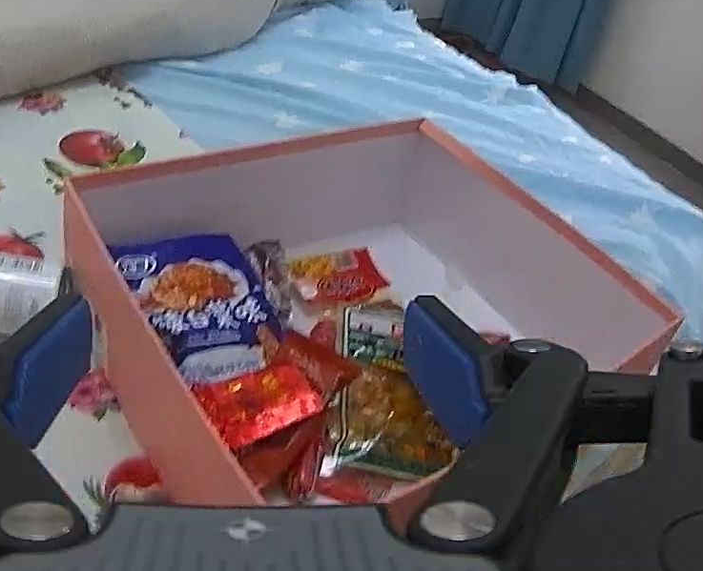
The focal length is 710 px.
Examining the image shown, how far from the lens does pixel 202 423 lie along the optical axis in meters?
0.339

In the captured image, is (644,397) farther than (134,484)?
No

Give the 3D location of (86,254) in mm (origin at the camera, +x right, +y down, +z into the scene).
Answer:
(-172, -17, 442)

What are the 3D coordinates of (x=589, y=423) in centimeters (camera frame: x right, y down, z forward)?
(3.6, 2.2, 10.2)

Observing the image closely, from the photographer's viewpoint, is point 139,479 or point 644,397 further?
point 139,479

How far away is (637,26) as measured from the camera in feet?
7.418

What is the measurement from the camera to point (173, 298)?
19.32 inches

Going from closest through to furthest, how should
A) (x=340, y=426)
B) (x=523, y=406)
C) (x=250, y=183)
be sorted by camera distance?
(x=523, y=406)
(x=340, y=426)
(x=250, y=183)

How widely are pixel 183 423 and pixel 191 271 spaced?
176 mm

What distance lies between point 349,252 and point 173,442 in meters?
0.294

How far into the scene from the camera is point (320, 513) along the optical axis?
67 millimetres

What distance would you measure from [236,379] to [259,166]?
0.603 ft

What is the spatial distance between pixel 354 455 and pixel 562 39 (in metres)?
2.257

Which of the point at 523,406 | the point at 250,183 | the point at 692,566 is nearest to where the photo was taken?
the point at 692,566

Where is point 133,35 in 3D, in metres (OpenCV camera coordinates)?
(-0.258, -0.294, 0.780)

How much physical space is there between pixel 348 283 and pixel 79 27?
435 mm

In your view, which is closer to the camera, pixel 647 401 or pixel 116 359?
pixel 647 401

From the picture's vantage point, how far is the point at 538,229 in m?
0.568

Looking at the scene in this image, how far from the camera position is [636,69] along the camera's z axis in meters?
2.329

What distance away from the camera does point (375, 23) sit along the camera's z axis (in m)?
1.120

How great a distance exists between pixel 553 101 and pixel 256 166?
2155 mm

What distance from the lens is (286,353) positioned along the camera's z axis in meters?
0.482

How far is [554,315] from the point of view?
1.892 feet
